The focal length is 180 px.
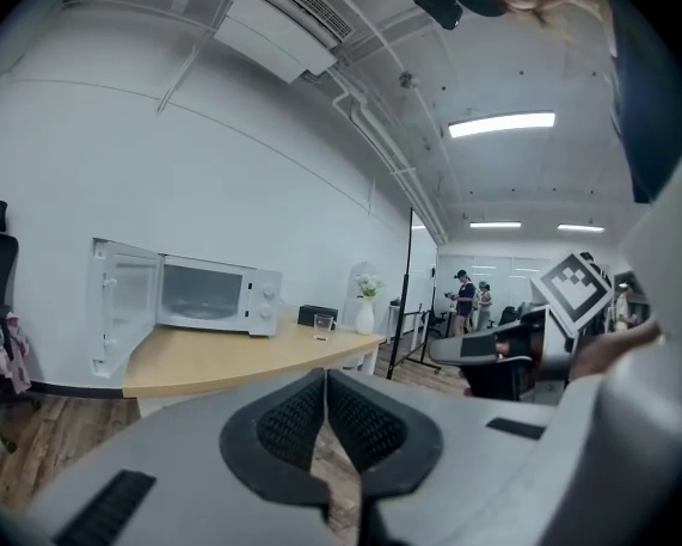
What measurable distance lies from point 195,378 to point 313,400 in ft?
1.22

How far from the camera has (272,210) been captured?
1.49 m

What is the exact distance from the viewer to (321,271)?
200.3cm

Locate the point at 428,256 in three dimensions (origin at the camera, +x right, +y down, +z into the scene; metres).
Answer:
(0.998, -0.195, 1.983)

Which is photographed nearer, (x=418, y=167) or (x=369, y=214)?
(x=369, y=214)

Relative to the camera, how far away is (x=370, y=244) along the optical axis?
2775mm

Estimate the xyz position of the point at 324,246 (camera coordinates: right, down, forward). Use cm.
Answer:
(-18.6, -29.7, 201.3)

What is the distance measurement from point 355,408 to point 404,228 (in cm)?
410.5

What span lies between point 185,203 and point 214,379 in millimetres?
1248

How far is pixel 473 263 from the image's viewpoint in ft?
15.41

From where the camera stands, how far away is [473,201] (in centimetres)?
417.9

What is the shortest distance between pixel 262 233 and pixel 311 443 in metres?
1.56

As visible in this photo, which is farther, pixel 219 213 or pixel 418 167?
pixel 418 167

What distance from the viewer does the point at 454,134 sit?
165.7 cm

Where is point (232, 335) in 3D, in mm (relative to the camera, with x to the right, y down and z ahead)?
(-398, 229, 573)

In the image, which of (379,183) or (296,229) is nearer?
(296,229)

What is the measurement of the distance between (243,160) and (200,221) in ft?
2.08

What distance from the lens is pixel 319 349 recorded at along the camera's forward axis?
2.016 ft

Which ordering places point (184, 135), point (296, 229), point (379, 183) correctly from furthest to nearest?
point (379, 183) → point (296, 229) → point (184, 135)

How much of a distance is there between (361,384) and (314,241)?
73.81 inches

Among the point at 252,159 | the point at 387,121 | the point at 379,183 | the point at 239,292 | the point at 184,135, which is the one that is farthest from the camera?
the point at 379,183

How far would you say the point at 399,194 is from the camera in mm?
3569

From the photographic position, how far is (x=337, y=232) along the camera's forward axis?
7.116ft
